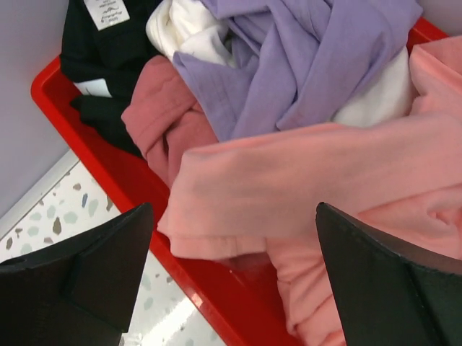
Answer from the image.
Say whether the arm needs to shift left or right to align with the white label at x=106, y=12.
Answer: left
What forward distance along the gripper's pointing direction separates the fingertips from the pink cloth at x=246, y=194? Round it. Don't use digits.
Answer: three centimetres
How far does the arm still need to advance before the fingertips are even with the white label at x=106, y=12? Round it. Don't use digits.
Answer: eighteen centimetres
